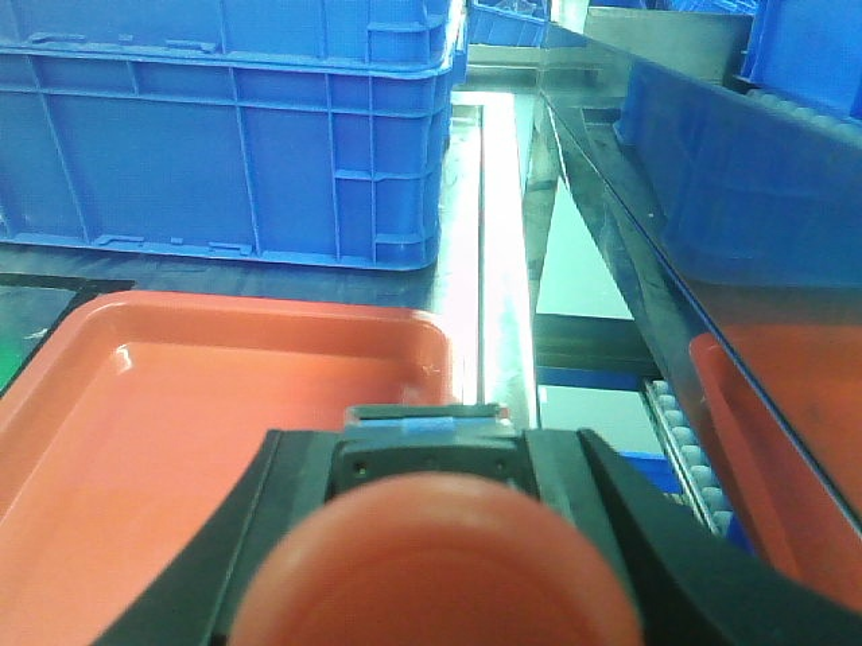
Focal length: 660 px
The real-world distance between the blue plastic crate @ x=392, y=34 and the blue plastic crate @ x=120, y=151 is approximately 22cm.
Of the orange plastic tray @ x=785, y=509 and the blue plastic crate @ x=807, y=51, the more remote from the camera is the blue plastic crate.
